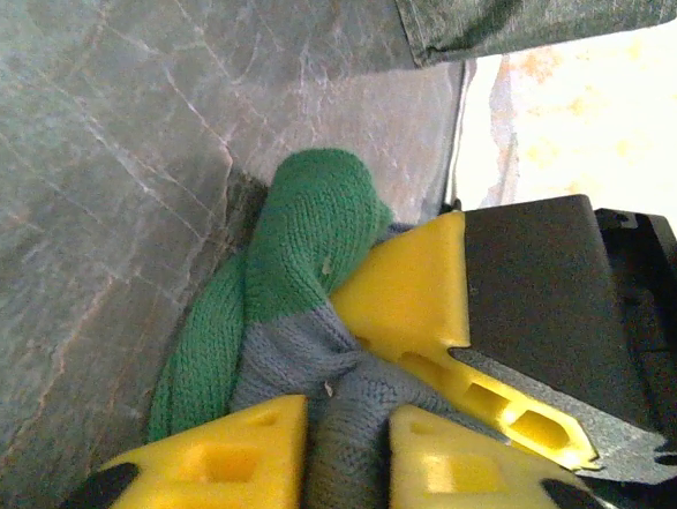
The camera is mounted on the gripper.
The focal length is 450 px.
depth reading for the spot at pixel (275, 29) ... 12.2 centimeters
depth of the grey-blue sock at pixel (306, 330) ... 9.3 centimeters
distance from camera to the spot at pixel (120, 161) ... 8.1 centimeters
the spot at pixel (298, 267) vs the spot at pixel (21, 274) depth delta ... 2.5 centimeters
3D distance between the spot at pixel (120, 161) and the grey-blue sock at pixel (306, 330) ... 4.8 centimeters
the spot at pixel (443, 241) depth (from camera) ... 10.0 centimeters
